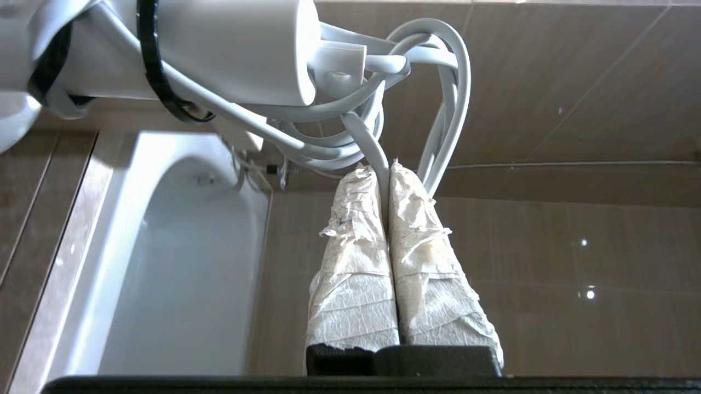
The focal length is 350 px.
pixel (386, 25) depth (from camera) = 600 mm
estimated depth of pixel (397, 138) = 958 mm
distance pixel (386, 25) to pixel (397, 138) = 388 mm
